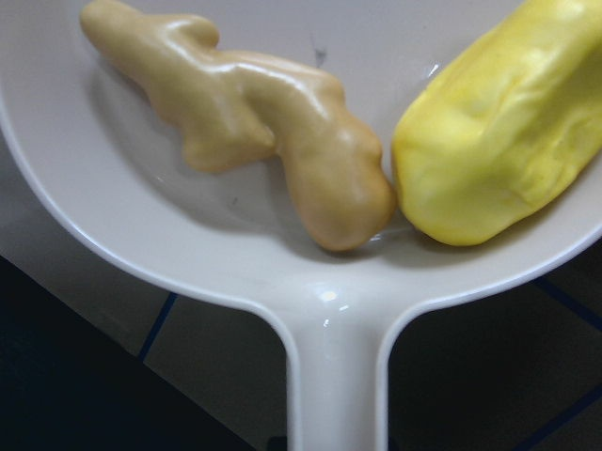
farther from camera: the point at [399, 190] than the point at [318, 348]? yes
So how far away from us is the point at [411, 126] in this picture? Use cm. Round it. approximately 15 centimetres
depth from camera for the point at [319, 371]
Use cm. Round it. approximately 13 centimetres
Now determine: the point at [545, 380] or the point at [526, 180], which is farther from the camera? the point at [545, 380]
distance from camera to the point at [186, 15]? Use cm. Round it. approximately 17 centimetres
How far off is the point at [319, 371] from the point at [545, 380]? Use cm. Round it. approximately 37 centimetres
